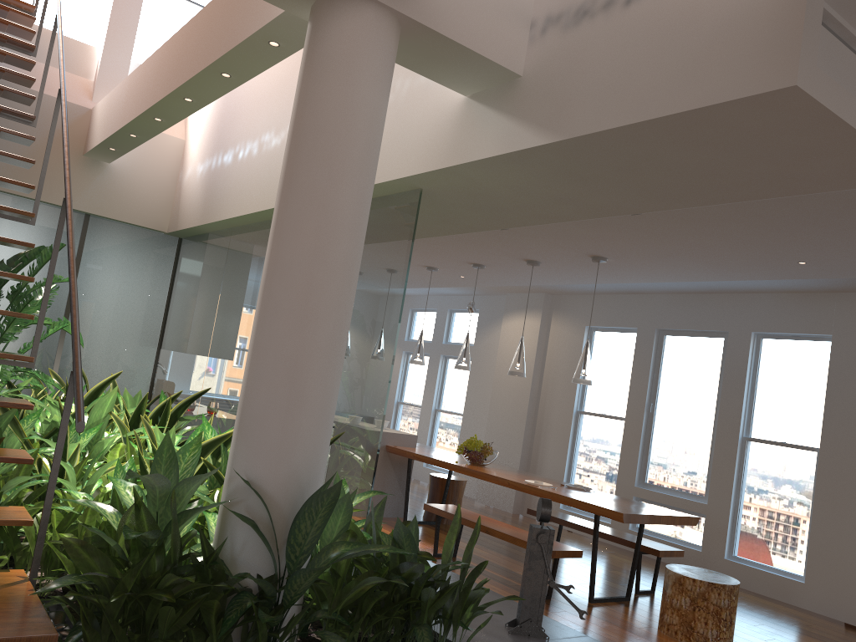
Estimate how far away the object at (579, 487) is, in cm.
607.1
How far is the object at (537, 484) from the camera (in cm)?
586.1
